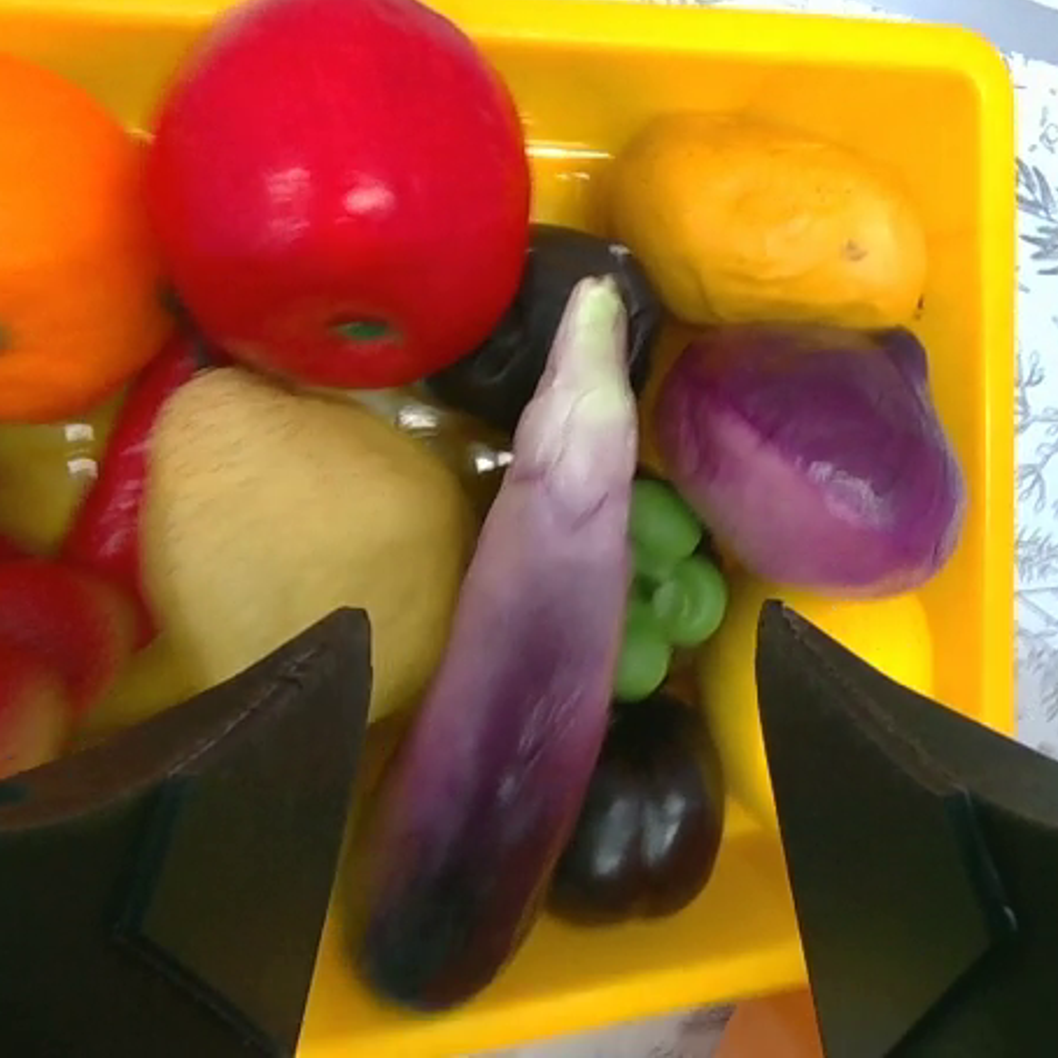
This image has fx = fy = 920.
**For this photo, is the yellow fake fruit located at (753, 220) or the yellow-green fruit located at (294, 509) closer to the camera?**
the yellow-green fruit

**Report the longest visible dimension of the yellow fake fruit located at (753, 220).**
approx. 3.1 in

